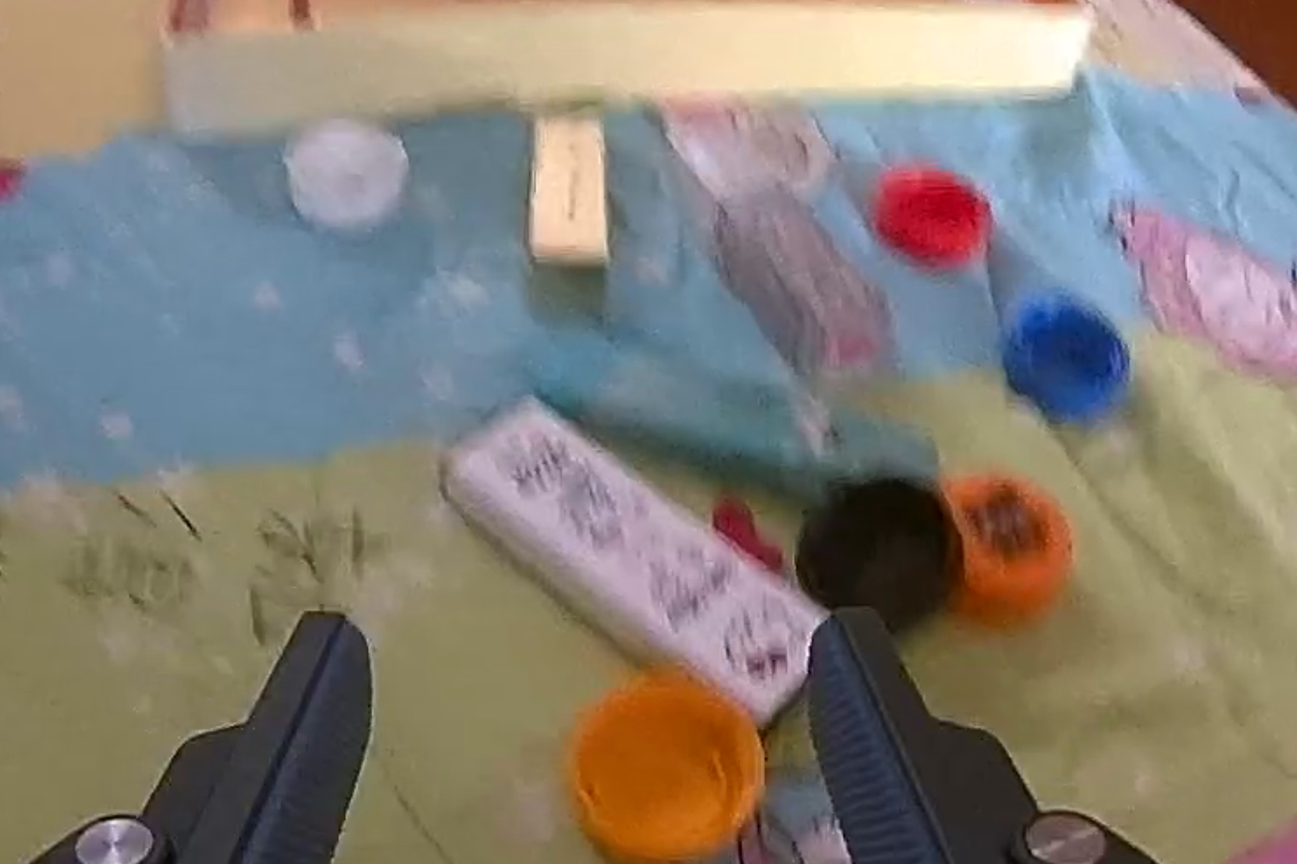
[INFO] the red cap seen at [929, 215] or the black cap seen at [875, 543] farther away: red cap
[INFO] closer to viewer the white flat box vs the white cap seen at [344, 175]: white flat box
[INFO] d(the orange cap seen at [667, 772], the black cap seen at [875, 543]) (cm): 6
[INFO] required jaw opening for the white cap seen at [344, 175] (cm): 3
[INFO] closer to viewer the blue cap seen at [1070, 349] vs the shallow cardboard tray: blue cap
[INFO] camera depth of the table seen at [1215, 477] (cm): 22
